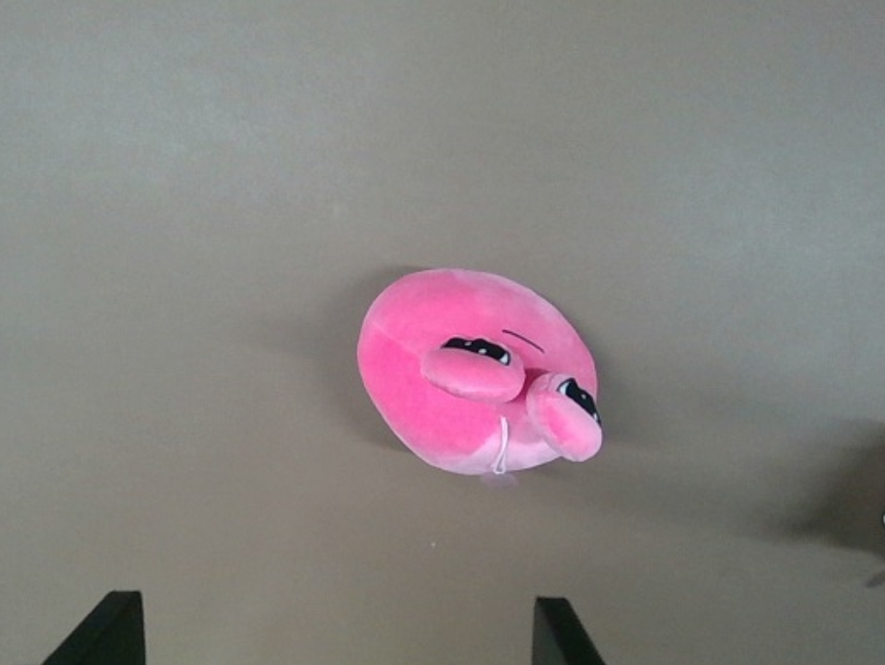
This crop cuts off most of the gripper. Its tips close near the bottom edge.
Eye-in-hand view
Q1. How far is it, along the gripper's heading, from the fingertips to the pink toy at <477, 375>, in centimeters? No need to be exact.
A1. 24 cm

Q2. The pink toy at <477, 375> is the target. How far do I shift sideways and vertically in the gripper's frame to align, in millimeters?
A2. Right: 69 mm / up: 49 mm

